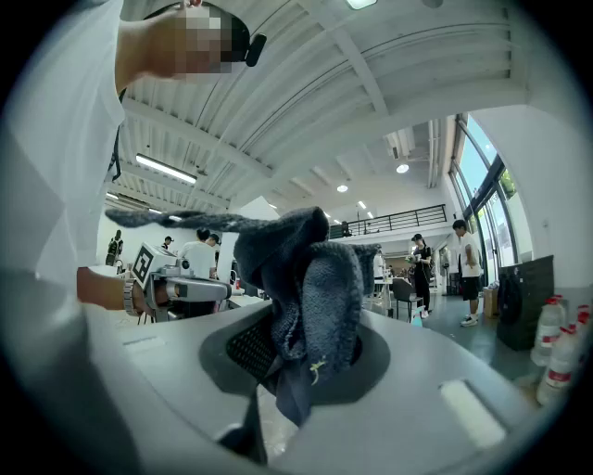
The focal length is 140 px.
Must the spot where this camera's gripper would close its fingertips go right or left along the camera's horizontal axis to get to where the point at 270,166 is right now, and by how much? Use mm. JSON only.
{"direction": "left", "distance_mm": 483}

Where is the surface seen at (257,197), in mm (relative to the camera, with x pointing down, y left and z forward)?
(-795, 886, 2959)

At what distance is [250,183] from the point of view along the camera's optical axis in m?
2.84

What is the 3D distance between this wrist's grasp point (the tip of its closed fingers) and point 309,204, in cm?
982.8

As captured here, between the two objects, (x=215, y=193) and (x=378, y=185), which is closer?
(x=215, y=193)

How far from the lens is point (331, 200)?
8644 millimetres

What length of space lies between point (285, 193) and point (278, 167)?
24.112ft

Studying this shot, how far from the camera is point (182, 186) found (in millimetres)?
2845

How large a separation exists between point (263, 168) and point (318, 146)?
1.04 meters

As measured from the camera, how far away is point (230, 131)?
1.59m

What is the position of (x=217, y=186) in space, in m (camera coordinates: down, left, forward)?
(-1.112, 1.923, 3.002)

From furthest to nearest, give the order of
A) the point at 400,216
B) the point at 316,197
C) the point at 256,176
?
the point at 316,197
the point at 400,216
the point at 256,176

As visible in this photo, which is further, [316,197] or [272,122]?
[316,197]

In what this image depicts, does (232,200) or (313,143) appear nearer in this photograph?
(313,143)

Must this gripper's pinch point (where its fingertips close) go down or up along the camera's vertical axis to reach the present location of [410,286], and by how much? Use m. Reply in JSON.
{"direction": "down", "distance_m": 0.839}

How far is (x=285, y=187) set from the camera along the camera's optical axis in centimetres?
882.9

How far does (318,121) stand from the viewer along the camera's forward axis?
145.9 cm

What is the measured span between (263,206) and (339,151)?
3.94 m

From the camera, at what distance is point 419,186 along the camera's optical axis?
5.20 m

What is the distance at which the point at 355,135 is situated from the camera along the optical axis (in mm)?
1393

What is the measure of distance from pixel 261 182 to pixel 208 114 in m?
1.45

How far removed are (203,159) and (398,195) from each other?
25.364 feet

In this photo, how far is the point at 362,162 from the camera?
19.892ft

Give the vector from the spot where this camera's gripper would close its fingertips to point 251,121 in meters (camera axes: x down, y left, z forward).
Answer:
(-1.498, 0.584, 1.364)

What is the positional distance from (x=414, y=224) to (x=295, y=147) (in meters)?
6.37

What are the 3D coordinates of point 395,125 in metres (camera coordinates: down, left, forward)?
(-1.173, -1.065, 1.111)

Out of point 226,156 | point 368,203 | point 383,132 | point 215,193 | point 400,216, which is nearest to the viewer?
point 383,132
